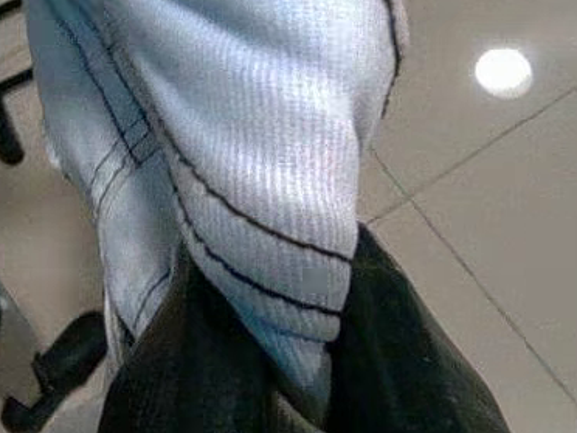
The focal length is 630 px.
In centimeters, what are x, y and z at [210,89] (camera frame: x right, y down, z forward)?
(-0.8, -1.3, 6.2)

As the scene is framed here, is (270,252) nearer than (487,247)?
Yes

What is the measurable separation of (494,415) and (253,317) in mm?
26

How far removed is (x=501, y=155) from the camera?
0.937m

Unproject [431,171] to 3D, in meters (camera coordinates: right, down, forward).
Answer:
(0.206, -0.066, 0.934)

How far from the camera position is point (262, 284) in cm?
6.1

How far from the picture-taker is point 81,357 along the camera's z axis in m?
0.820

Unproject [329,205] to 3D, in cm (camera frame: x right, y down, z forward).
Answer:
(0.4, -0.1, 6.0)

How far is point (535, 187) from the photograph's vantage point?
922 mm

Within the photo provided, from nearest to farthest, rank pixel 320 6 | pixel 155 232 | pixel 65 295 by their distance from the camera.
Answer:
pixel 320 6
pixel 155 232
pixel 65 295

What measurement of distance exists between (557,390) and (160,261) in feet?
2.746

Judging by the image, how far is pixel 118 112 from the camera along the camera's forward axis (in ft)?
0.390

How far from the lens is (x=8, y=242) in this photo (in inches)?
36.02

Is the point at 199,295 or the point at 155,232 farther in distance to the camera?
the point at 155,232

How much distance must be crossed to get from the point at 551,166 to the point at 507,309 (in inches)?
8.65

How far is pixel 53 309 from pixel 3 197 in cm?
20.3

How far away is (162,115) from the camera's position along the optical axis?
0.217ft

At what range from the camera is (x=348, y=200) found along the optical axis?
63 millimetres

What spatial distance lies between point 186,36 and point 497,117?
957 millimetres

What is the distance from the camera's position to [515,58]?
3.227 ft

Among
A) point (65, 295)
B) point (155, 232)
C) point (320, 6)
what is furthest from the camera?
point (65, 295)

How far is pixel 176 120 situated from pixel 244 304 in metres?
0.020

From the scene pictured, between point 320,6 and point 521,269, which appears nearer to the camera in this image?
point 320,6
